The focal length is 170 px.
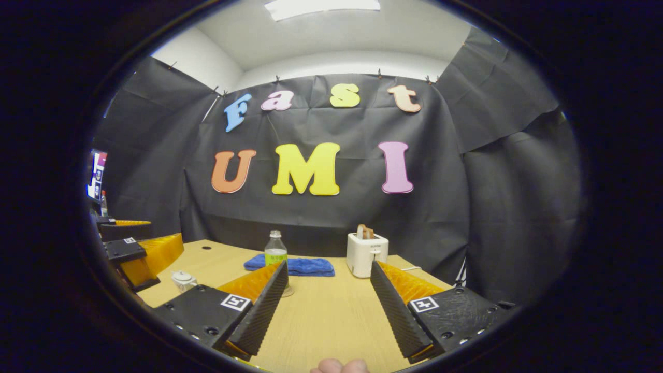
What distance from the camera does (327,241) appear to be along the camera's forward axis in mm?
779

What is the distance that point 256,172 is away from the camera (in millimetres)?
880

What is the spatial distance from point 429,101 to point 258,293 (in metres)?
1.29

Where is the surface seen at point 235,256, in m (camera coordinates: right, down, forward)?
(-0.466, 0.353, 0.636)

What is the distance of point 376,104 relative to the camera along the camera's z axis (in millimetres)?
930

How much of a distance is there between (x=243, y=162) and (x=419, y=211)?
3.405 feet

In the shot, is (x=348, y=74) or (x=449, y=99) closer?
(x=449, y=99)

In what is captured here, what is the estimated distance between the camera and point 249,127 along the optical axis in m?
0.99

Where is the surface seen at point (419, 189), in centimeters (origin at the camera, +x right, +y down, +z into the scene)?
(43.3, -0.8, 75.9)

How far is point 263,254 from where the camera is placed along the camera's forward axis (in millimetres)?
668

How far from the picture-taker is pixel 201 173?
0.91 metres

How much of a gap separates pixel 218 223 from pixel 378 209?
0.92 metres

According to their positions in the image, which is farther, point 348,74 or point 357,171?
point 348,74

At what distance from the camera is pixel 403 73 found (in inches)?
40.84

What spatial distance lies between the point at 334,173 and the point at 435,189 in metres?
0.53

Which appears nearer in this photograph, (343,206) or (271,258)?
(271,258)

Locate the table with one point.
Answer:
[321,321]

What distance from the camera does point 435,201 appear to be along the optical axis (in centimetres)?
72.6
